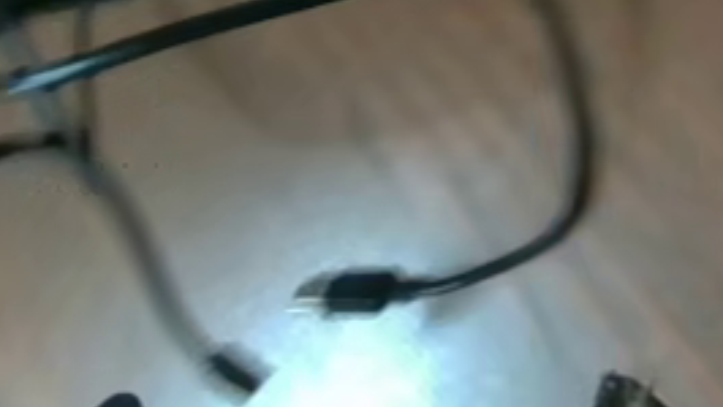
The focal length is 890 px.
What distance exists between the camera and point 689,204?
25.9 centimetres

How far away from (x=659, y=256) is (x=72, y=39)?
25.1cm

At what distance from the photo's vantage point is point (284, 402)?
12.75 inches

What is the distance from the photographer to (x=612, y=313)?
0.885 feet

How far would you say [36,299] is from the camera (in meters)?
0.380

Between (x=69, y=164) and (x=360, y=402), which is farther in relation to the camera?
(x=69, y=164)

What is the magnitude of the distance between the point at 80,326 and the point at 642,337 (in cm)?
22.6

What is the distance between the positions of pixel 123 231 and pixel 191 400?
73mm

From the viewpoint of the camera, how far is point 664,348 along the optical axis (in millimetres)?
263

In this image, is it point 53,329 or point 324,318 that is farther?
point 53,329

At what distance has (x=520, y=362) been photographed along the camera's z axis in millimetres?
283

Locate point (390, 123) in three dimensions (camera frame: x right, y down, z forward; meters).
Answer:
(0.010, -0.028, 0.303)

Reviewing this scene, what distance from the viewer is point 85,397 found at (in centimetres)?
36.8

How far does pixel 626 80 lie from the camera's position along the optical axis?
0.267 meters

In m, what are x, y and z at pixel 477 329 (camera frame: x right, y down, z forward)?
(0.037, 0.041, 0.290)

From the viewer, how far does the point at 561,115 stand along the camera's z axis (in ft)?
0.905

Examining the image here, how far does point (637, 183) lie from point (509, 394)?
0.078 m

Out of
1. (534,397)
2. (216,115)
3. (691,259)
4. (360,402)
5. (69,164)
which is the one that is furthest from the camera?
(69,164)

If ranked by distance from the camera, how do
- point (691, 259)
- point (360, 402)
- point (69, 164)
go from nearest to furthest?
point (691, 259)
point (360, 402)
point (69, 164)

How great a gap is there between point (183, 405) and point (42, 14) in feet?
0.586

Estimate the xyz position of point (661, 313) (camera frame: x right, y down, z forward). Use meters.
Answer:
(0.089, 0.032, 0.263)

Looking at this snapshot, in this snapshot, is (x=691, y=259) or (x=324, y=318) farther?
(x=324, y=318)

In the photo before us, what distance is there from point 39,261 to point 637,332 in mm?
248
